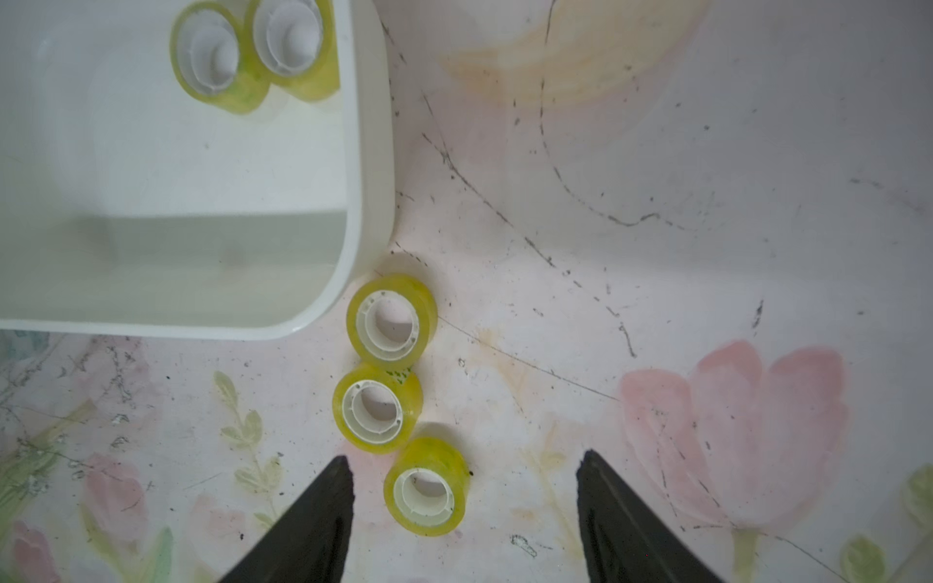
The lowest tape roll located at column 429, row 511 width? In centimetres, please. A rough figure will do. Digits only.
5

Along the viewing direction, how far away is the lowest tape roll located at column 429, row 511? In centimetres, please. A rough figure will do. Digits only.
19

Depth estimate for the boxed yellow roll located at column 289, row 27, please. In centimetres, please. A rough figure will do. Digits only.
16

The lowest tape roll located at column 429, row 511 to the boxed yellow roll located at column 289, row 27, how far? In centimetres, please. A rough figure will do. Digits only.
25

